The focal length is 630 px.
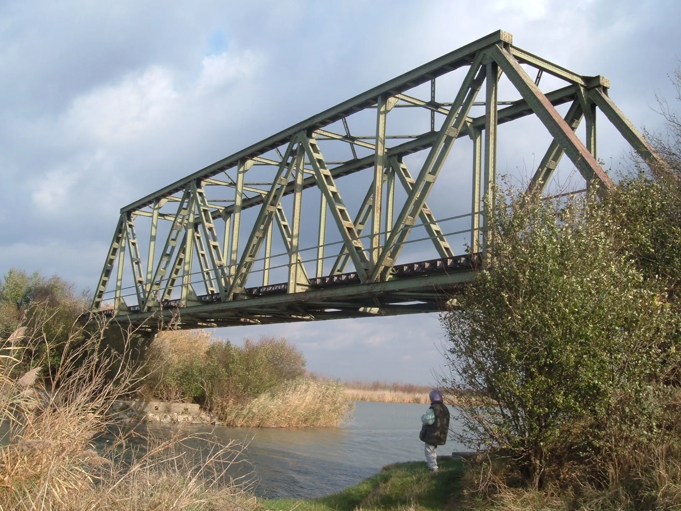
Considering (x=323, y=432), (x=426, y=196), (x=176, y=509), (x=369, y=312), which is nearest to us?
(x=176, y=509)

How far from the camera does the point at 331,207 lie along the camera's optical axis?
1655 centimetres

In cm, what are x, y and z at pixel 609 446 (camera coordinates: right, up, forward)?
(371, -263, 869)

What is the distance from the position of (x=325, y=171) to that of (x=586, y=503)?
11.4m

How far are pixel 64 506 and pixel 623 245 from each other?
8.26 m

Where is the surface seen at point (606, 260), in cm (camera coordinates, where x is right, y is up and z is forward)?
(390, -7, 926)

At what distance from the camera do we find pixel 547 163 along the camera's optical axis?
1355 cm

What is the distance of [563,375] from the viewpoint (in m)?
8.99

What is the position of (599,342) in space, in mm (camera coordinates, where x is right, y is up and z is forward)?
(3623, -1222, 8828)

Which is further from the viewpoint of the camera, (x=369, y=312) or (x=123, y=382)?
(x=369, y=312)

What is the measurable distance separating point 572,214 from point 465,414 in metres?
3.59

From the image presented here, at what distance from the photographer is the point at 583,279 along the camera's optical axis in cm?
889

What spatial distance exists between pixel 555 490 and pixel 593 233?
12.4 ft

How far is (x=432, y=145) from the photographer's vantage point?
14914 millimetres

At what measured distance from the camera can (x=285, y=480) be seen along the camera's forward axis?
17.6 metres

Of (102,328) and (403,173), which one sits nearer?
(102,328)

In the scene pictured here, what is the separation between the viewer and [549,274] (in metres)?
9.15

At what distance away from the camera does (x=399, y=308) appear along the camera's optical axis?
17.0 meters

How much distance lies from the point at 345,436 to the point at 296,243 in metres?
15.4

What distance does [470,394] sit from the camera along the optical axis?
10.1 metres

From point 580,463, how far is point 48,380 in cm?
3021

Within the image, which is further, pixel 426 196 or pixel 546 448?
pixel 426 196

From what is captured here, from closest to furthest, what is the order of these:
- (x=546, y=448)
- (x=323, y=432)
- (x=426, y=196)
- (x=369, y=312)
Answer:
(x=546, y=448)
(x=426, y=196)
(x=369, y=312)
(x=323, y=432)
